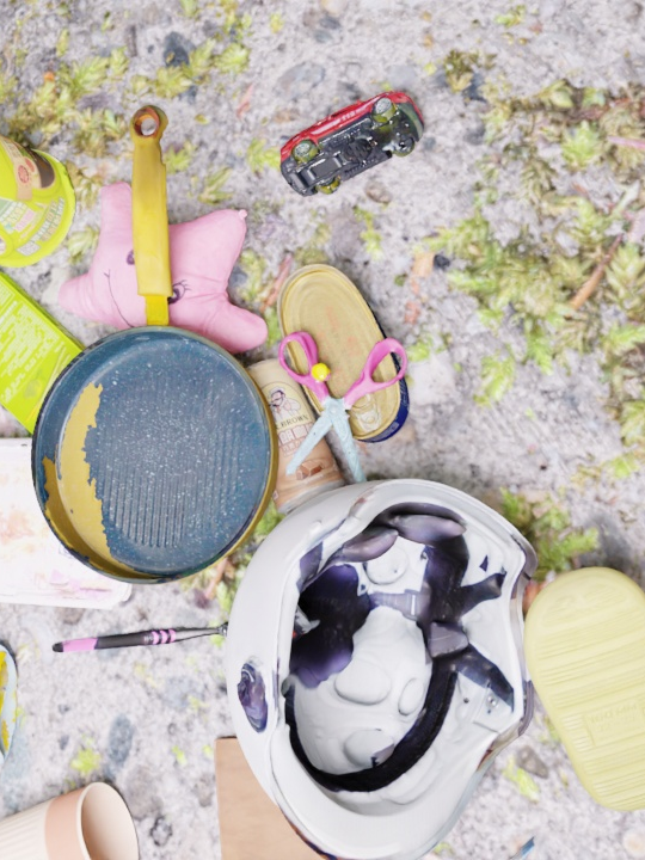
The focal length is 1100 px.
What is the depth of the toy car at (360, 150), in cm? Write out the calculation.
Edges: (282, 176), (419, 109)
Physical size ≈ 12.3 cm
Size in pixels = √((419 - 282)² + (176 - 109)²) = 153 px
Depth = focal length · physical size / size in pixels = 1100 · 12.3 / 153 = 88.4 cm
